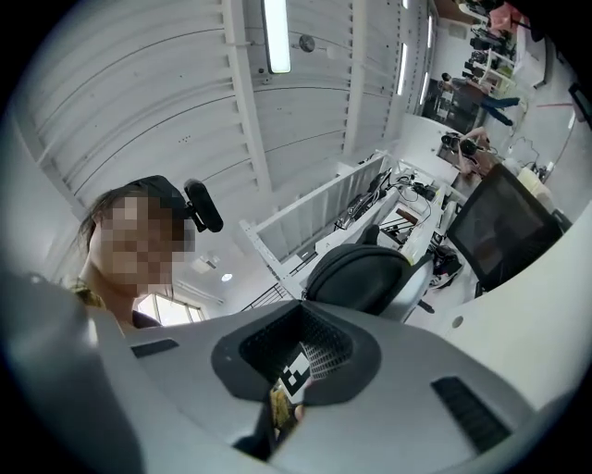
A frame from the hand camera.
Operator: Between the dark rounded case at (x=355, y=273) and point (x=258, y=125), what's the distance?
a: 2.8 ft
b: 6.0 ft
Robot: b
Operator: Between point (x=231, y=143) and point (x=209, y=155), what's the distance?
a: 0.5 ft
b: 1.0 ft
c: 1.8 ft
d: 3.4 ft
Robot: b
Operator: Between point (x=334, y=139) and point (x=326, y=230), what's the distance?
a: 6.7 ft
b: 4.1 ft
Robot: a
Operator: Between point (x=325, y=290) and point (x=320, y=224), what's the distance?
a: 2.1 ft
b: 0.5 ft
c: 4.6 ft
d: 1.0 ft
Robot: c
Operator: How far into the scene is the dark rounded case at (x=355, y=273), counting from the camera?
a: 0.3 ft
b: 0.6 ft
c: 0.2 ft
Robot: a
